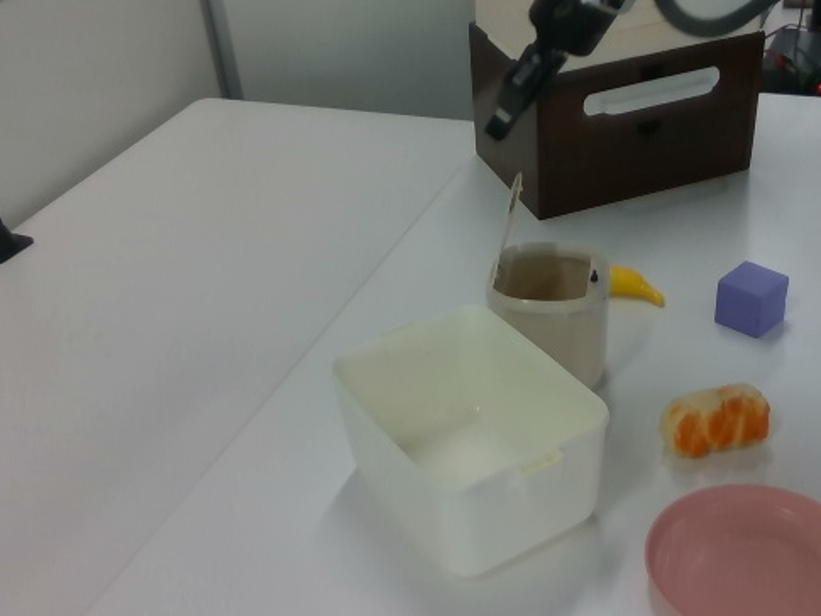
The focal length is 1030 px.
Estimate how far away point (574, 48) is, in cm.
98.9
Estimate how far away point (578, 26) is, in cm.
97.2
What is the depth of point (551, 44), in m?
0.99
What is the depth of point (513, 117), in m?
1.07
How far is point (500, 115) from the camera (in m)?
1.07
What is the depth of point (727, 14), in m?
0.83
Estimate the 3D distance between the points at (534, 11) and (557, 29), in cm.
3.4
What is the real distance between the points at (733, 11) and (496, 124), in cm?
31.0
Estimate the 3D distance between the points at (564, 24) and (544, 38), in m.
0.02
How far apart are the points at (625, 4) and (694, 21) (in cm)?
13.2
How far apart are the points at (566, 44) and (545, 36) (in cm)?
2.1
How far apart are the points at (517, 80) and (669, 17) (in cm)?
17.9
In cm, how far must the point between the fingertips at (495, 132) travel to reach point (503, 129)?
1.6
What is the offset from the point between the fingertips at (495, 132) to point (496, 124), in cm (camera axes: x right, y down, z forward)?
0.1, -0.5, -1.8
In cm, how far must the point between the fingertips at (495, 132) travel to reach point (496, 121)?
2.4
